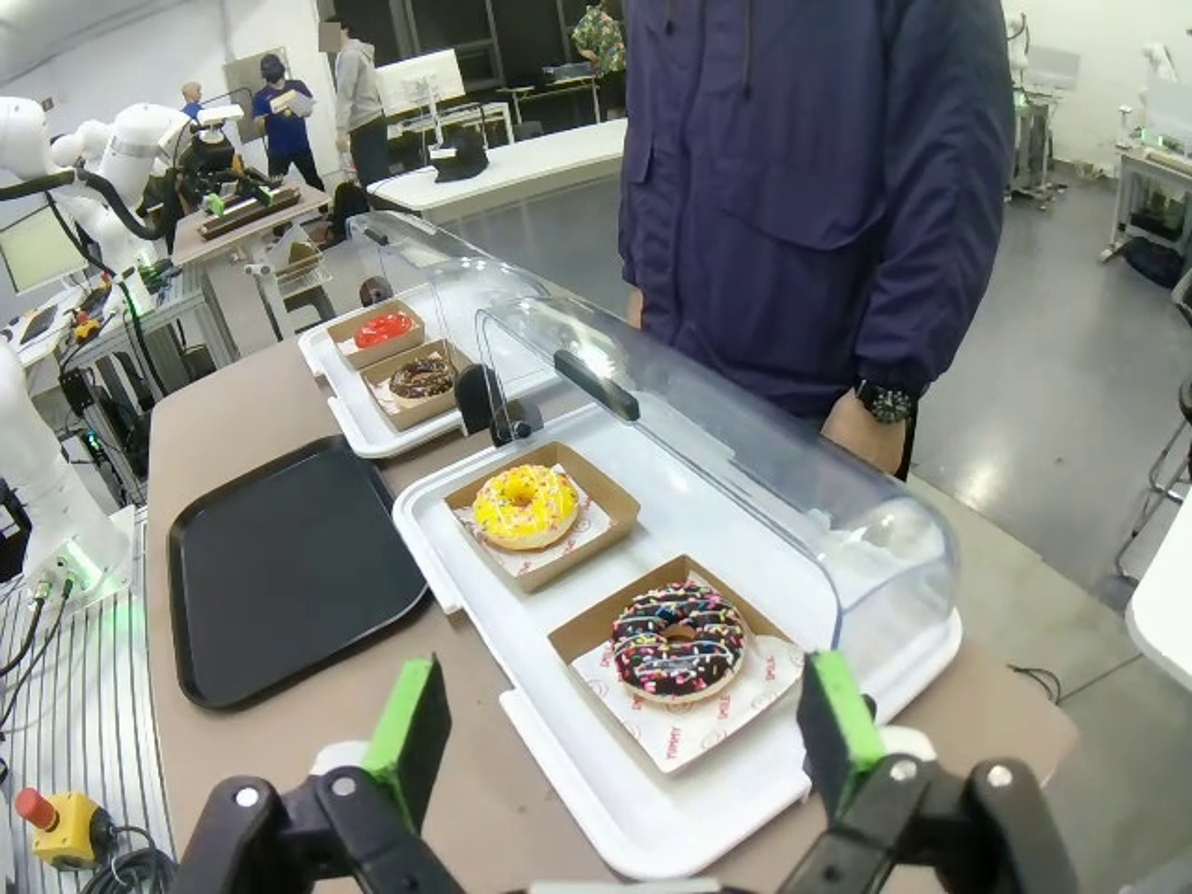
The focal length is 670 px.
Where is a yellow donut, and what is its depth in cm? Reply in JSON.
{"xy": [528, 507], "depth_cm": 58.5}
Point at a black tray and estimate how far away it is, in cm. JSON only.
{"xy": [291, 563], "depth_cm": 62.4}
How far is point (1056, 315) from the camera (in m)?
2.332
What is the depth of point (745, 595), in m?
0.514
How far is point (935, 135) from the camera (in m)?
0.465
